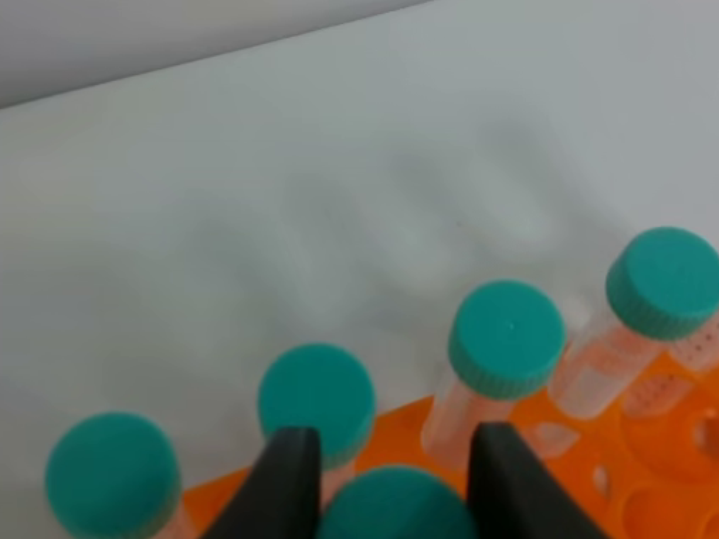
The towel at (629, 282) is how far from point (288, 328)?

not in the image

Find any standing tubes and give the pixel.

(506, 343)

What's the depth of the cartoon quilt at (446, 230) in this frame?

not visible

